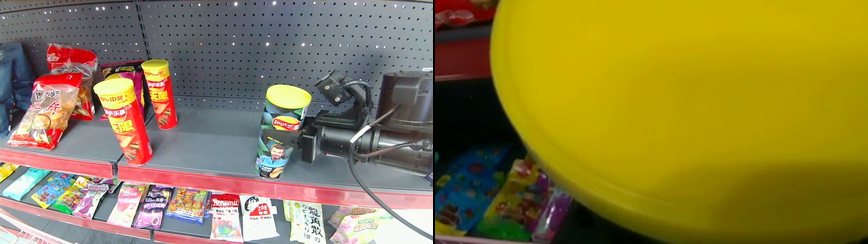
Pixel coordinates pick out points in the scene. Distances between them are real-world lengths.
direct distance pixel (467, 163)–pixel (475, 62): 52.8 centimetres
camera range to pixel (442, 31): 46.0 centimetres
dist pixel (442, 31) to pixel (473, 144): 54.8 centimetres
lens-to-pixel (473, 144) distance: 95.6 centimetres
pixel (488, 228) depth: 76.6 centimetres
